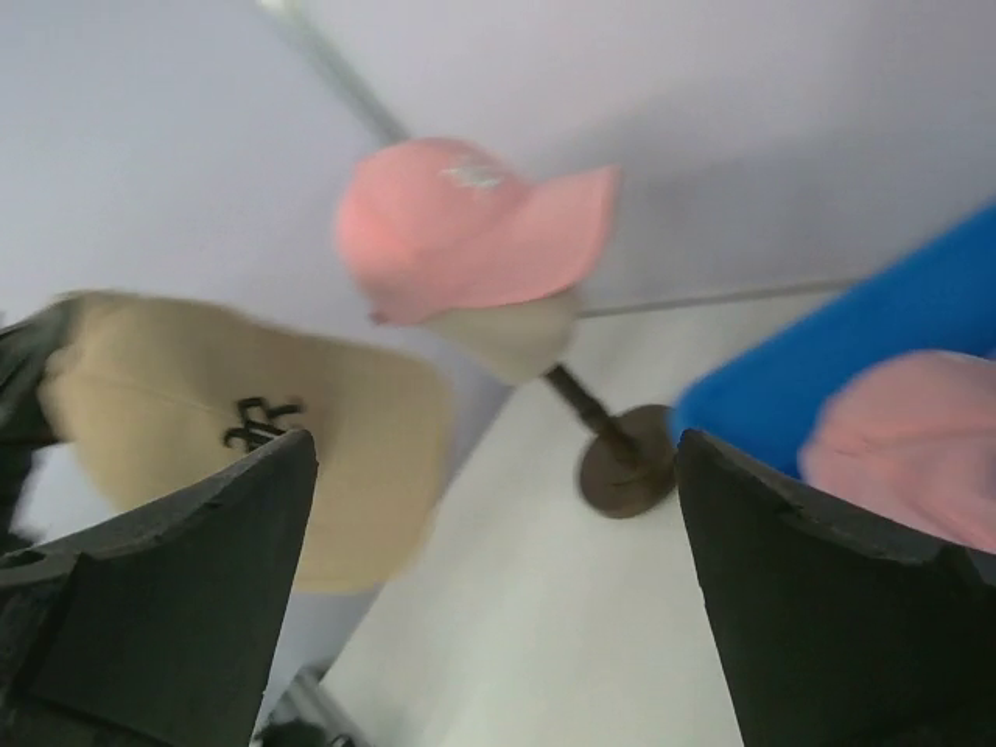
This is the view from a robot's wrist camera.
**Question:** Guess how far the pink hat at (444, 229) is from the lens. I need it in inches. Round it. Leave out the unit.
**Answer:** 19

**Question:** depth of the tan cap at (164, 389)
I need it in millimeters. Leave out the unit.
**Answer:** 323

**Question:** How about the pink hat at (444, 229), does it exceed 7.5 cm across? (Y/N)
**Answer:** Y.

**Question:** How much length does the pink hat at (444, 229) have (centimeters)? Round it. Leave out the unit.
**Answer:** 22

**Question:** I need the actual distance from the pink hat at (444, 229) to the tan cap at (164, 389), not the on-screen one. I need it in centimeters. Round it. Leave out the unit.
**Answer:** 25

